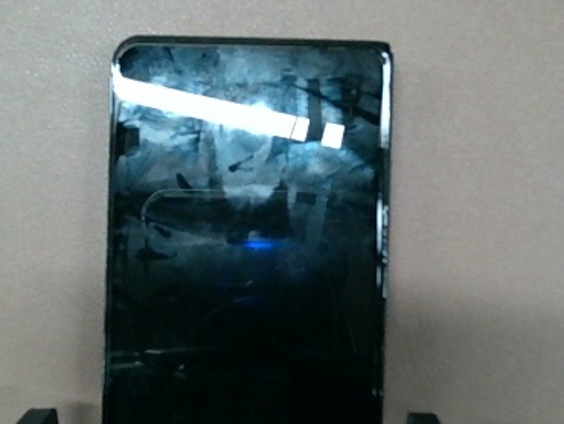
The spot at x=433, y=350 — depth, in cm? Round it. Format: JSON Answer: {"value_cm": 16}
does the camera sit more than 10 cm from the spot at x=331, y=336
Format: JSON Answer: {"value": true}
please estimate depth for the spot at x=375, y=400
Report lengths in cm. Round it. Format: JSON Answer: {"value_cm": 15}
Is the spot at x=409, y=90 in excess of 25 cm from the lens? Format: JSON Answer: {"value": false}
